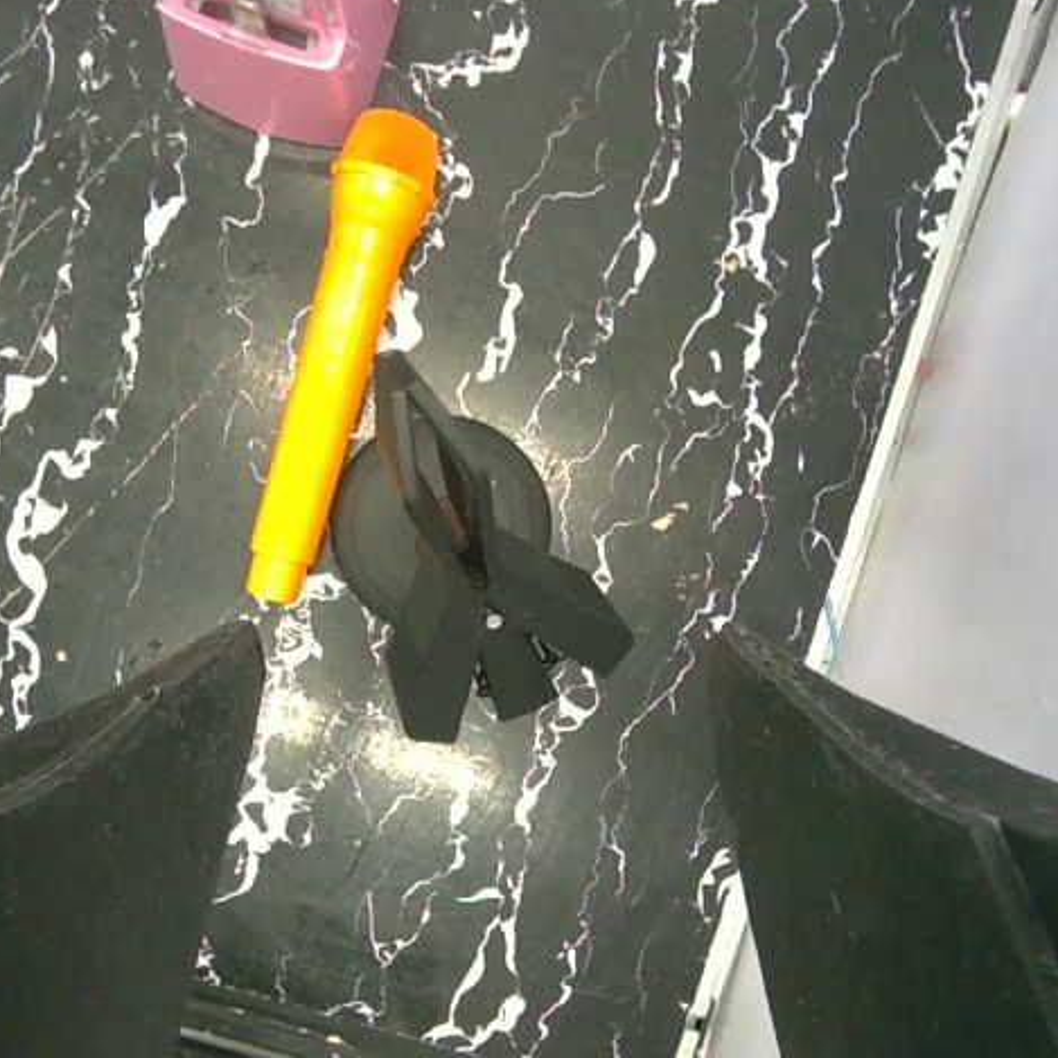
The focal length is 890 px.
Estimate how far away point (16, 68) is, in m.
0.425
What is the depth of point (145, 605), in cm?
43.7
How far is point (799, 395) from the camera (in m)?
0.463
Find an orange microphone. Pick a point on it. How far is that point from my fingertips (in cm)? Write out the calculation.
Where the fingertips would meet: at (479, 643), depth: about 14.9 cm
Orange microphone: at (384, 177), depth: about 39.4 cm
Ahead = object depth - fingertip depth = 39.4 - 14.9 = 24.5 cm
Right of the fingertips: about -4.5 cm
Down from the fingertips: about -17.6 cm
Distance = sqrt(ahead^2 + right^2 + down^2) = sqrt(24.5^2 + (-4.5)^2 + (-17.6)^2) = 30.5 cm
